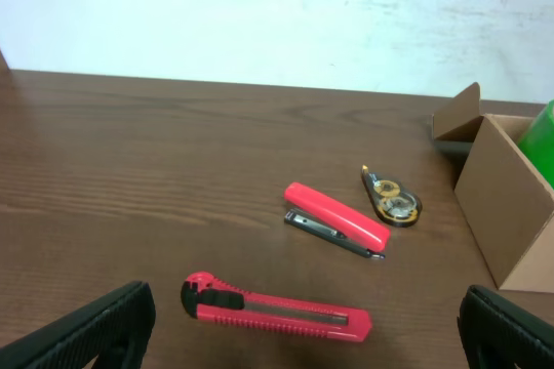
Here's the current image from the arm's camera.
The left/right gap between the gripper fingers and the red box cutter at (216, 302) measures six centimetres left.
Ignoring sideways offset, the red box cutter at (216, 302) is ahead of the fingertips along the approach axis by eleven centimetres.
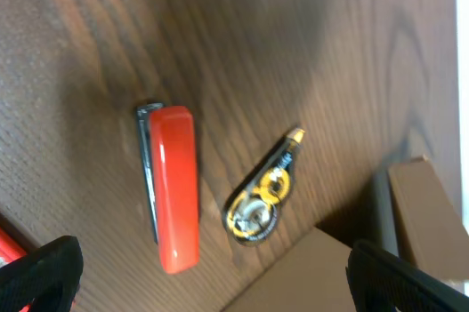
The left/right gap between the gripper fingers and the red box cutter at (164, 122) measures two centimetres left.
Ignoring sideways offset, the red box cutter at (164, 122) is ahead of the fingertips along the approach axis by six centimetres.
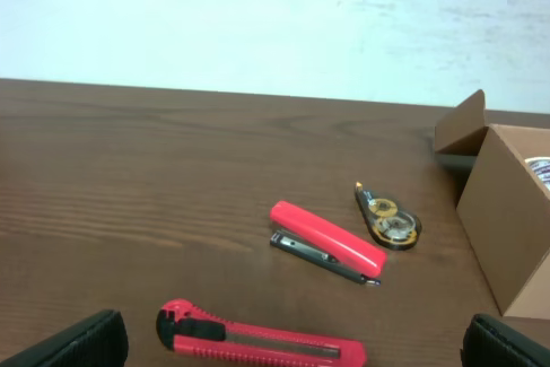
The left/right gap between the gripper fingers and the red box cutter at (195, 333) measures six centimetres left.
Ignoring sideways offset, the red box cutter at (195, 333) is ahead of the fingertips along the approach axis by eleven centimetres.
